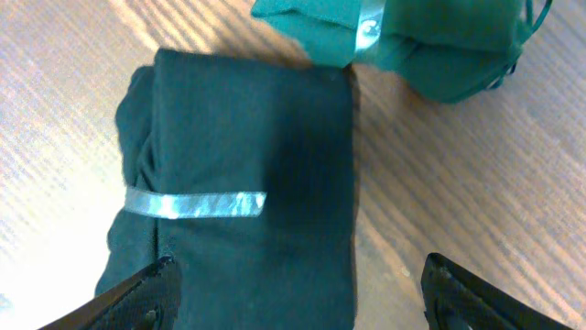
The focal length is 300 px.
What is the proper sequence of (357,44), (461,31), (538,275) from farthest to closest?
(538,275), (357,44), (461,31)

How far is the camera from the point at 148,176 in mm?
153

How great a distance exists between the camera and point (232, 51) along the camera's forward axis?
199mm

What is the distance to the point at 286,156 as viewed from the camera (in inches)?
6.25

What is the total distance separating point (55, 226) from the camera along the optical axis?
0.654 ft

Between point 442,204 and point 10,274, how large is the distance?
0.294 meters

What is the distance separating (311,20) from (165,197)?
12.5cm

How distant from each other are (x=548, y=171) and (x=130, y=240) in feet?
0.853

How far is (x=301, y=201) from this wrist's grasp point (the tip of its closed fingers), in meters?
0.067

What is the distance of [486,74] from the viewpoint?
0.156 m

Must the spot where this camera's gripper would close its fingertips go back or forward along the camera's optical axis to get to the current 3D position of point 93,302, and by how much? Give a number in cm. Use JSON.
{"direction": "back", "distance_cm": 3.0}

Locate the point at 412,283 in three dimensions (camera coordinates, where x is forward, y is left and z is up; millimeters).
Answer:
(196, -78, -79)

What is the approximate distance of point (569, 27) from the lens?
0.195 m

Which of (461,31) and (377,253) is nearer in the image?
(461,31)

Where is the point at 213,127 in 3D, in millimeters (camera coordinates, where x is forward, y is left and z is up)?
(150, 41, 19)

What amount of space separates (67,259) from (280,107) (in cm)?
17.9

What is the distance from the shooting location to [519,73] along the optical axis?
0.196 m

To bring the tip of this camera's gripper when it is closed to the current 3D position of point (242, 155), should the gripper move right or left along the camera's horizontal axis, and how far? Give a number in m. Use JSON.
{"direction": "left", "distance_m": 0.027}

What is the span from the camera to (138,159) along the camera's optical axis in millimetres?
155

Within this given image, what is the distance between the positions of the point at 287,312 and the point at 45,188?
0.182 meters

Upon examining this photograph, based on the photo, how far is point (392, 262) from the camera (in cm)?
19.7

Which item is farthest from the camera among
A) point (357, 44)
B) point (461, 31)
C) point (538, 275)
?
point (538, 275)

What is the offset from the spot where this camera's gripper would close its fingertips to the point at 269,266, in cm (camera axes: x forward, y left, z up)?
(6.1, 1.3, -1.9)

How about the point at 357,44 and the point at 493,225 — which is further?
the point at 493,225

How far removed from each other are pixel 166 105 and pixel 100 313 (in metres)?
0.106

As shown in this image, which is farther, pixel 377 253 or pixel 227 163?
pixel 377 253

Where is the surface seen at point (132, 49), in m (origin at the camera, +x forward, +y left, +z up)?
(0.199, 0.110, 0.078)
